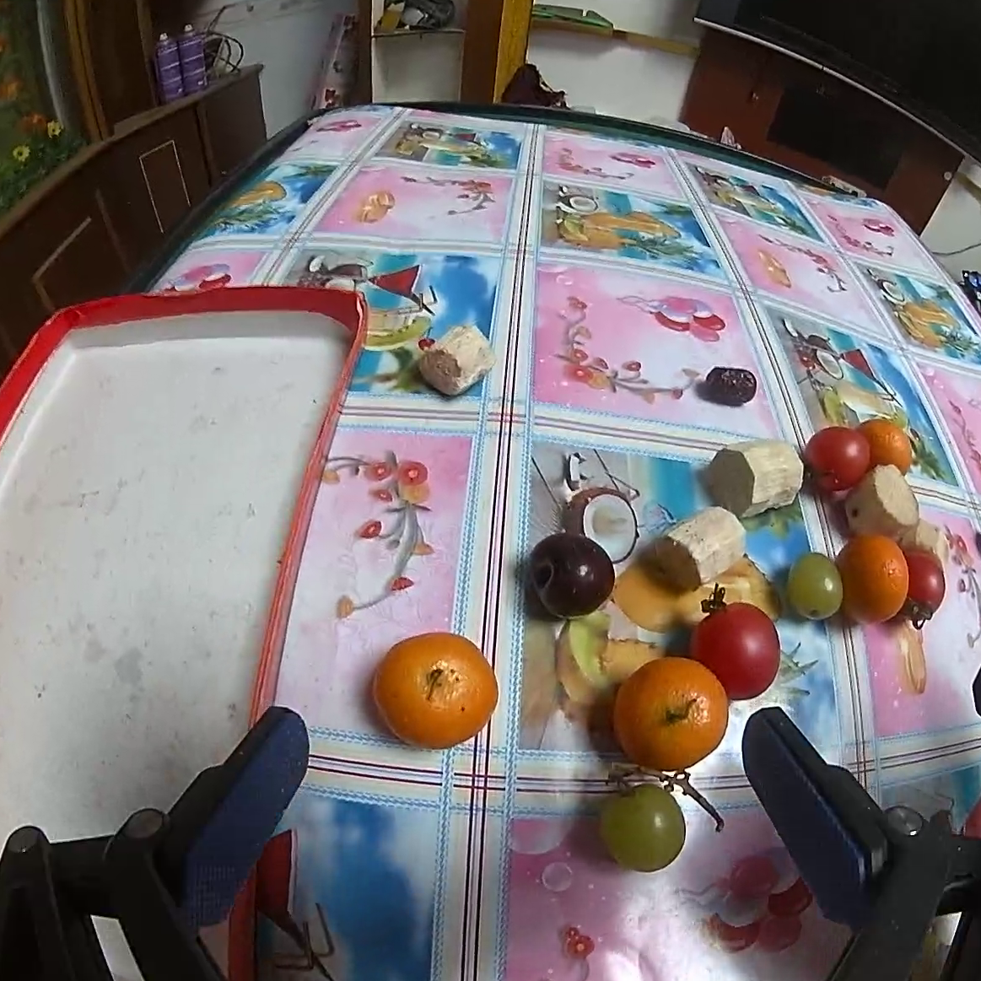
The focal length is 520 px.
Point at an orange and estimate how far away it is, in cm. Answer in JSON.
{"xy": [436, 691], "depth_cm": 13.3}
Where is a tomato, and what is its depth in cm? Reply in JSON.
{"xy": [838, 451], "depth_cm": 19.7}
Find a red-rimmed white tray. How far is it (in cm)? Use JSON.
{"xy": [89, 607], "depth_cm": 14.6}
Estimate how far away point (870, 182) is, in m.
1.10
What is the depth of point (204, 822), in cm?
6.3
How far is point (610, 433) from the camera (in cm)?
21.5
